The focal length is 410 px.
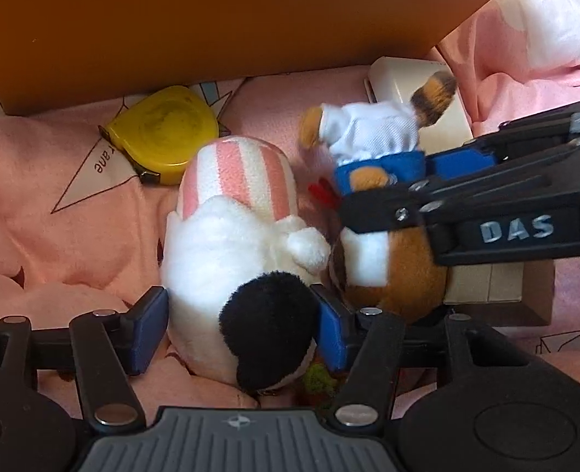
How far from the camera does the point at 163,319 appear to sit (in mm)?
127

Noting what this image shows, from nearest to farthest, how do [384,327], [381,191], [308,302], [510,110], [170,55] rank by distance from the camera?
[384,327]
[308,302]
[381,191]
[170,55]
[510,110]

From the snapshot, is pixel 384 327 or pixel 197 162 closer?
pixel 384 327

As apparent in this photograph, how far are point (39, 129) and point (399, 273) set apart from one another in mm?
178

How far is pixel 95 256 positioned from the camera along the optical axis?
0.583ft

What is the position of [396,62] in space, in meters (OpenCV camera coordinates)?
(0.071, -0.109, 0.242)

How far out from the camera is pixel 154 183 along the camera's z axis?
0.20 meters

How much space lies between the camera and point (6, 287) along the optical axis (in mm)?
130

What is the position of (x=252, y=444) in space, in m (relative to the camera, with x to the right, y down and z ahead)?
(-0.005, 0.033, 0.059)

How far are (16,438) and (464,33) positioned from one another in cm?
34.3

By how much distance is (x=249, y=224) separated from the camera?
148 millimetres

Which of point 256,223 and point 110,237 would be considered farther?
point 110,237

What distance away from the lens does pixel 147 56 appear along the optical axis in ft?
0.56

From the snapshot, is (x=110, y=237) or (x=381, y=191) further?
(x=110, y=237)

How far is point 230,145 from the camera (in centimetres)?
16.6

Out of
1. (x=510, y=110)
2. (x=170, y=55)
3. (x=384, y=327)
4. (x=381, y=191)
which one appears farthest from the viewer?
(x=510, y=110)

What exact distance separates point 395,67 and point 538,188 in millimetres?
169

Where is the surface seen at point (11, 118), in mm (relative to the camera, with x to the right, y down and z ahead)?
(-135, -56, 160)

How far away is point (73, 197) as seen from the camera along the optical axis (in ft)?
0.57

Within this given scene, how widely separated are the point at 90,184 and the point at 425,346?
0.16 metres

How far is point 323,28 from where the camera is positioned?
200 mm

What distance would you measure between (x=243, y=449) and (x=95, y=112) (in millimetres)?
194

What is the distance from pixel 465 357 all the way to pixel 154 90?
0.661 ft
